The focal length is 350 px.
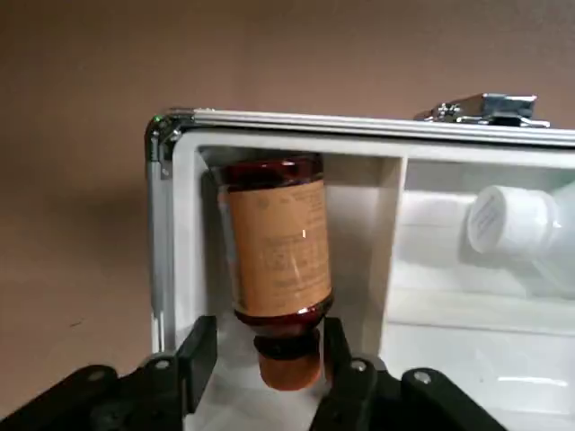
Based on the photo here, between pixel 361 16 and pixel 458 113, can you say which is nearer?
pixel 458 113

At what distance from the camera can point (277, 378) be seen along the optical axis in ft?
0.463

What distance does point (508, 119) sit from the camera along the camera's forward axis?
11.8 centimetres

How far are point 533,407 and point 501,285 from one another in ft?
0.241

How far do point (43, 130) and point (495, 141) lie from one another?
10.99 inches

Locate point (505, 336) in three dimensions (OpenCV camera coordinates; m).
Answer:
(0.110, 0.059, 0.176)

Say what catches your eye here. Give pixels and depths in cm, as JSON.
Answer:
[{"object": "iodophor", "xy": [272, 268], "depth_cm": 12.9}]

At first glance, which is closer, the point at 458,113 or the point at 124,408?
the point at 124,408

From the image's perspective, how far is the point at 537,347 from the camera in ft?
0.579

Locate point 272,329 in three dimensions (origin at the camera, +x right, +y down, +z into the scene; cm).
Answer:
(-0.6, 4.2, 13.3)

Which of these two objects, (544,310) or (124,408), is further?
(544,310)

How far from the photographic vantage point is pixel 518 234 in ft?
0.424

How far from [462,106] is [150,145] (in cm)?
11.7

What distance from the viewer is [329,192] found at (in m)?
0.162

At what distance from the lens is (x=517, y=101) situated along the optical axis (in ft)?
0.382

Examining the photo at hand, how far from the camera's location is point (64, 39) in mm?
233

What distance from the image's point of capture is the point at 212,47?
22.9cm

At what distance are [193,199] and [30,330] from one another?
0.814ft
